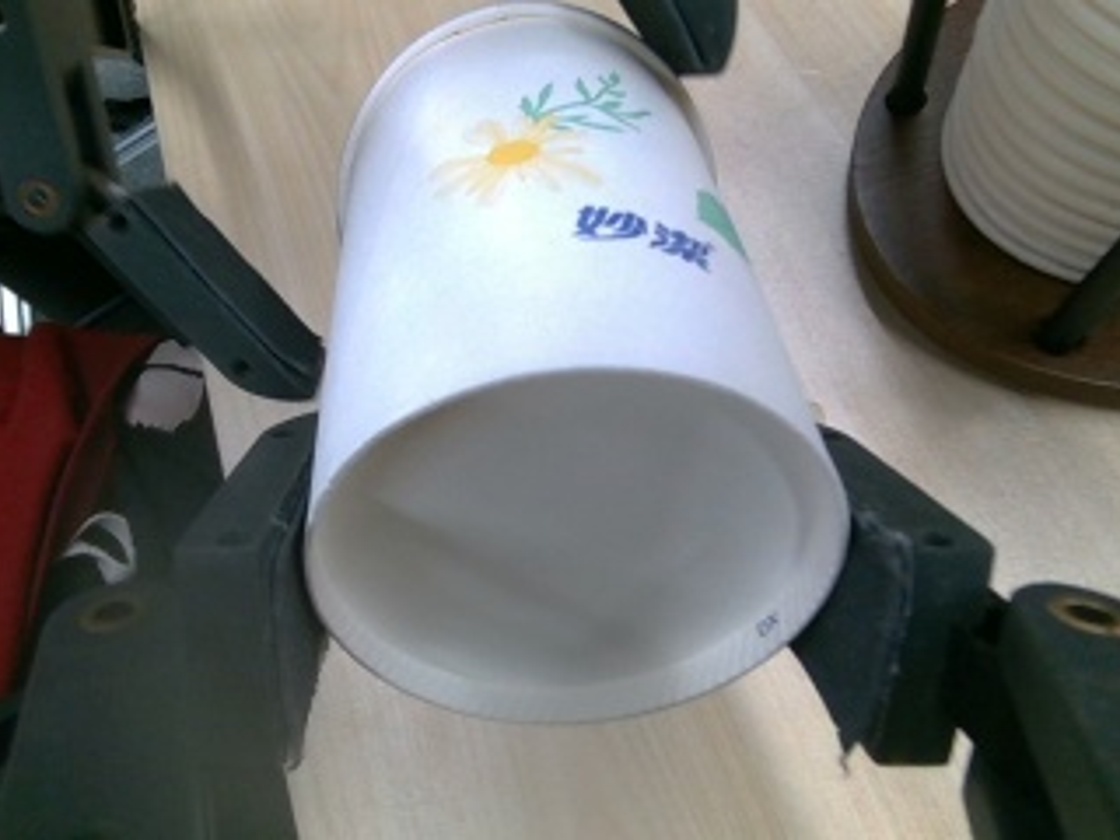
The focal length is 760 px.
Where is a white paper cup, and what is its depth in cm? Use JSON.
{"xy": [579, 516], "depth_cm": 6.6}
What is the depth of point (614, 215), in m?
0.067
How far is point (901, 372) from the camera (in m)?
0.168
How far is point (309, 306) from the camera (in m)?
0.230
